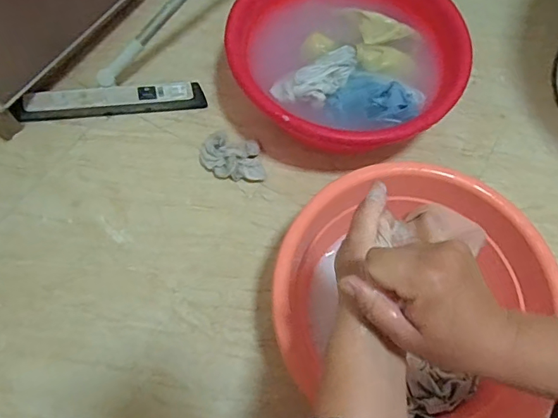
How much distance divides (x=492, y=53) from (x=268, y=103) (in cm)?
48.8

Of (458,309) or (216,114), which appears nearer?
(458,309)

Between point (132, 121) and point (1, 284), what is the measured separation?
0.30 metres

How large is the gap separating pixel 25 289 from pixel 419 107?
0.62m

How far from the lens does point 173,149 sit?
0.75 metres

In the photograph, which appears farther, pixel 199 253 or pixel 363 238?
pixel 199 253

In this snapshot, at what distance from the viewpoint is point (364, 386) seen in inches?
13.32

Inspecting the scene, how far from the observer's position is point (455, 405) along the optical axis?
1.863 feet

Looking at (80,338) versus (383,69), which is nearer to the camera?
(80,338)

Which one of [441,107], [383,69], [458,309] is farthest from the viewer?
[383,69]

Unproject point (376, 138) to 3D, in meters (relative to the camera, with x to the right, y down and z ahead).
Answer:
(0.134, -0.097, 0.628)

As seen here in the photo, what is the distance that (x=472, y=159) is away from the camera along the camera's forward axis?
29.58 inches

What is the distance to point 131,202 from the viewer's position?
2.341ft

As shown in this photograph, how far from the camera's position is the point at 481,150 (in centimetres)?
76.0

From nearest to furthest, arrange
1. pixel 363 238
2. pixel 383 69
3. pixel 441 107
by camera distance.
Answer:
pixel 363 238 < pixel 441 107 < pixel 383 69

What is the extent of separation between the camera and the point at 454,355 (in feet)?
1.03

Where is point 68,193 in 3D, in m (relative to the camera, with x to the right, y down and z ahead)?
(-0.325, -0.026, 0.727)

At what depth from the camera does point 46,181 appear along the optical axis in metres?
0.73

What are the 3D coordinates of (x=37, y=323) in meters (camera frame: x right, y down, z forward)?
(-0.323, 0.152, 0.643)

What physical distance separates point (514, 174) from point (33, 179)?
0.77 meters

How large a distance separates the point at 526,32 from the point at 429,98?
0.34 m

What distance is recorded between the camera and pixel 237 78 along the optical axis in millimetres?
654

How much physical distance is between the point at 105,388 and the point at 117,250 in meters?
0.18
